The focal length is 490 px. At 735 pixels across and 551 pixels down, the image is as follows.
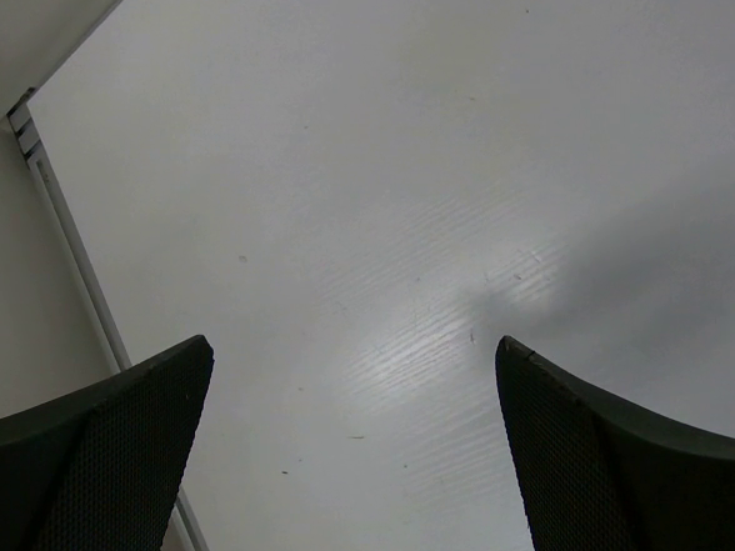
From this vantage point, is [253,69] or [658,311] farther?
[253,69]

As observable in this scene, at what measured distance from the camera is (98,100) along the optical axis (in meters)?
0.475

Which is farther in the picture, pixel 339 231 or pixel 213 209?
pixel 213 209

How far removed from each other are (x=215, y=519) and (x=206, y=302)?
183 millimetres

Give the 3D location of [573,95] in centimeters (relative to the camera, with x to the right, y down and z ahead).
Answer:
(13.1, -11.4, 31.2)

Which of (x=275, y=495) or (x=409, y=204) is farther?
(x=275, y=495)

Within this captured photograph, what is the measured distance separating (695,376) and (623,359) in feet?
0.128

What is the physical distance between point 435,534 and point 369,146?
0.922 feet

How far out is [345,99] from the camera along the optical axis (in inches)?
14.71

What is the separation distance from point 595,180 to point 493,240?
2.84 inches

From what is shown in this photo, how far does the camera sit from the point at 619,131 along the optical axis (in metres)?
0.301

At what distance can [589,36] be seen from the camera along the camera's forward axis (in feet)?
1.015

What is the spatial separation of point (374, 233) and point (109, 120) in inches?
11.69

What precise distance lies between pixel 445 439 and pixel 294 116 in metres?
0.269

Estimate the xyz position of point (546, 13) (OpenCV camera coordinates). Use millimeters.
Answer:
(117, -170, 320)

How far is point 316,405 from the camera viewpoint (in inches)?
14.74

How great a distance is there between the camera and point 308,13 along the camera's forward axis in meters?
0.389

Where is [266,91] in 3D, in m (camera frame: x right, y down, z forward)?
(-0.081, -0.149, 0.401)

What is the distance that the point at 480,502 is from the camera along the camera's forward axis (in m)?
0.326

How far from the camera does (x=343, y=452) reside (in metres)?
0.365

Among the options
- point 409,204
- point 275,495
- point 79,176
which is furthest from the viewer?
point 79,176

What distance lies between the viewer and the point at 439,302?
1.118 ft

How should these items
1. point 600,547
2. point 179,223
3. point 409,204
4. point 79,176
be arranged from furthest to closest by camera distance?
point 79,176 → point 179,223 → point 409,204 → point 600,547
